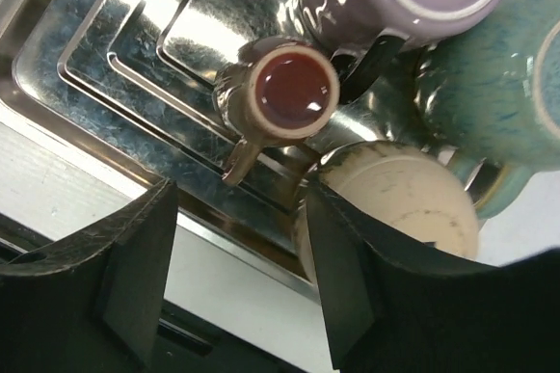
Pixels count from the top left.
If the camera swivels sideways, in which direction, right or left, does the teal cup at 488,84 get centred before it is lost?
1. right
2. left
1

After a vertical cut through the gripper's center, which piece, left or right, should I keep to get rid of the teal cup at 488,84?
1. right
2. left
2

